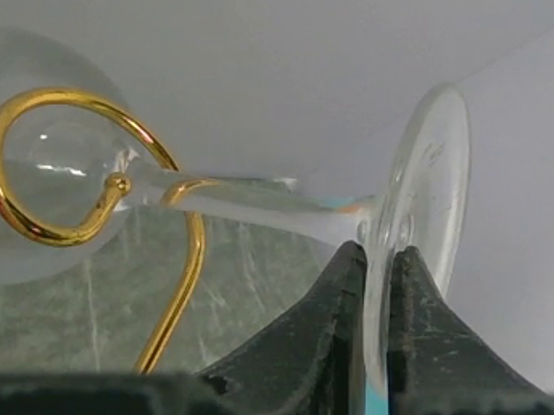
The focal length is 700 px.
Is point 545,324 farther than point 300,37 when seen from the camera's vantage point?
Yes

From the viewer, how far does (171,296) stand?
66.8 centimetres

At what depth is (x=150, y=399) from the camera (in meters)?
0.036

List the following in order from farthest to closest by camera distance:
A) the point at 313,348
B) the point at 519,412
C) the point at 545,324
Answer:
the point at 545,324, the point at 313,348, the point at 519,412

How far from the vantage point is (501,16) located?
69.3cm

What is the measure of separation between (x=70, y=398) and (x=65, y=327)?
56.1 cm

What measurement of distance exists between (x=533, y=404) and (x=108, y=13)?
1.555ft

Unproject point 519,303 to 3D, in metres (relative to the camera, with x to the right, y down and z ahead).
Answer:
(0.292, 0.117, 0.809)

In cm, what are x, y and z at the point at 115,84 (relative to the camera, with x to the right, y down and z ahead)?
(-11.9, -9.4, 55.7)

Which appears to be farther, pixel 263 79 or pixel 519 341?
pixel 519 341

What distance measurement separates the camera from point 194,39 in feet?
1.761

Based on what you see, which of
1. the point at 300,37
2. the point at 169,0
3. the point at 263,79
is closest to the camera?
the point at 169,0

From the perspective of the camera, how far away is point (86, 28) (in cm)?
47.8

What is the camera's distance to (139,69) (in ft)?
1.804

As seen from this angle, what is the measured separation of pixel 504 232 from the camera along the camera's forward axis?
81.7 centimetres

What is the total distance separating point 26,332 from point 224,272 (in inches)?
9.29

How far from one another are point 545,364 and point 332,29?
1.566ft

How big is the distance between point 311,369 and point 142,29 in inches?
17.83

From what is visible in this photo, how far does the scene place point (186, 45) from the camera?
1.782 ft

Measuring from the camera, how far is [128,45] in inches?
20.31

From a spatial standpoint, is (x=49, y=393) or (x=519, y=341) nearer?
(x=49, y=393)

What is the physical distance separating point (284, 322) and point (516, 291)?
77.1cm

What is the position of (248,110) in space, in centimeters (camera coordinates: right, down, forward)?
(-2.5, -9.6, 69.5)
